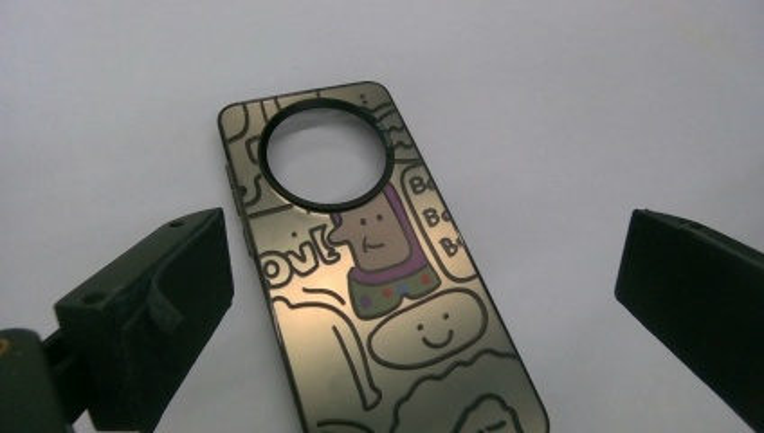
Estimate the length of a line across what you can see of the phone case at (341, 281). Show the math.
Actual span ≈ 7.7 cm
Edge pixels: (269, 304), (465, 244)
Span in pixels = √((465 − 269)² + (304 − 244)²) = 205 px
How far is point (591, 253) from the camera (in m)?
0.178
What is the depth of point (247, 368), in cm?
13.2
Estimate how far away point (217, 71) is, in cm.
18.7
